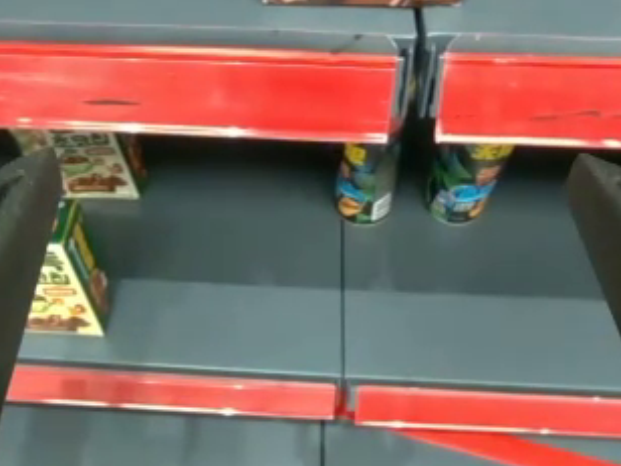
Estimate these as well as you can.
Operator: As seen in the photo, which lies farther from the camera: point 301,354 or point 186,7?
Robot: Probably point 301,354.
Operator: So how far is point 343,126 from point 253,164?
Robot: Best guess: 37cm.
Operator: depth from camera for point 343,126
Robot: 32cm.
